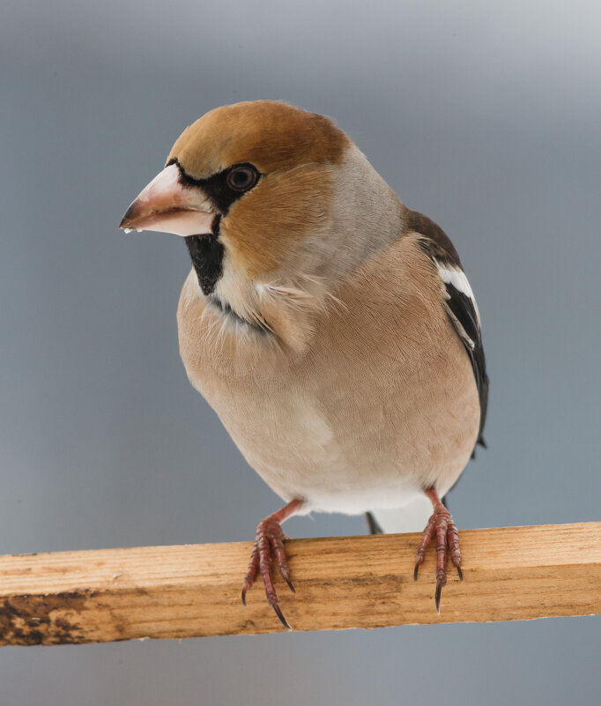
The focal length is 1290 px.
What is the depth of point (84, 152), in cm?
41.4
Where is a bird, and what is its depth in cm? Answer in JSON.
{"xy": [322, 325], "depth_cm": 28.8}
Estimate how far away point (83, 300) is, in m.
0.420
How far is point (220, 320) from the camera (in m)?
0.297
